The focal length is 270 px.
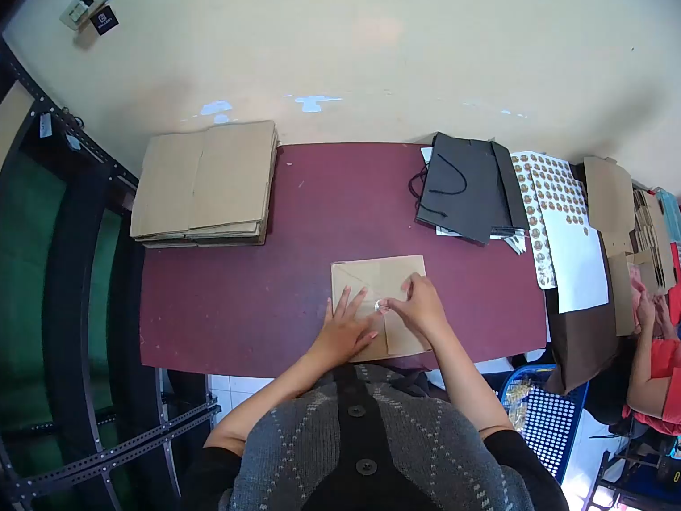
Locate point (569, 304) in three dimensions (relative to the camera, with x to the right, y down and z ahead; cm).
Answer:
(66.5, 14.0, 58.2)

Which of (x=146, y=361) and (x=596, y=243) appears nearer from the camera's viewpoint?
(x=146, y=361)

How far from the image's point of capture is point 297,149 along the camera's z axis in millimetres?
766

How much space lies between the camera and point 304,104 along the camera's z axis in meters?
0.611

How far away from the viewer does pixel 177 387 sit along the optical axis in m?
1.189

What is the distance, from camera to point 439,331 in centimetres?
42.1

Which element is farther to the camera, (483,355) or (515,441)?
(483,355)

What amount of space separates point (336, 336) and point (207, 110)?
64.0 centimetres

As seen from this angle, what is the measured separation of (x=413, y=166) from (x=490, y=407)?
65.2 centimetres

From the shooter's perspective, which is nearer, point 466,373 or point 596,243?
point 466,373

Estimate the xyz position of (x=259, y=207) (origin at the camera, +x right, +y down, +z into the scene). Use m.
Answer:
(-0.176, -0.103, 0.569)

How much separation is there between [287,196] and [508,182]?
0.642m

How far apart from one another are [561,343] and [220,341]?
0.953 meters

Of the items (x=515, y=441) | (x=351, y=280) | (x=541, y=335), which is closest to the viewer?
(x=515, y=441)

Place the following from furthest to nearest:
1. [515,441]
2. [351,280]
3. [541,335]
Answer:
[541,335]
[351,280]
[515,441]

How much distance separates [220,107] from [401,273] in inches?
23.86

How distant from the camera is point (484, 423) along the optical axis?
13.48 inches

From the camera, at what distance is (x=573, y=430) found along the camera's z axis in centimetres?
53.4

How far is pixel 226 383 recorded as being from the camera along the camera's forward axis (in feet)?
4.195

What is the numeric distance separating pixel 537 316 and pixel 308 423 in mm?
716

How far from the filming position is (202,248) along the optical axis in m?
0.687

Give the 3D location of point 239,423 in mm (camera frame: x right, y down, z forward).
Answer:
(-161, 258, 345)

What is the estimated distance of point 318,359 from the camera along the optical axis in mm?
468
